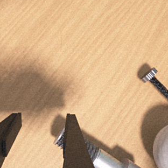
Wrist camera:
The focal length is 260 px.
pixel column 115, row 18 range from camera: 21.8 cm.
distance pixel column 63, row 75 to pixel column 4, row 117: 5.4 cm.
direct distance pixel column 22, row 167–pixel column 152, row 167: 9.8 cm.
pixel column 140, row 122 distance to camera: 20.6 cm.
sensor-to-pixel column 4, row 117 distance: 18.6 cm.
